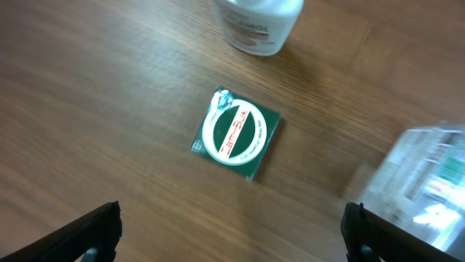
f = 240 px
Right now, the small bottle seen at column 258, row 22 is 11.6 cm from the gripper tips.
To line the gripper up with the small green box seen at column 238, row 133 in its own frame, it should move 0.6 cm right and 2.0 cm down.
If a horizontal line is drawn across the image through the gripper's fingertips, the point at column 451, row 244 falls below it.
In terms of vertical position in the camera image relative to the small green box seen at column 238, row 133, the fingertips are further down.
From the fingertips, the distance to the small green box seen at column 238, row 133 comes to 11.6 cm.
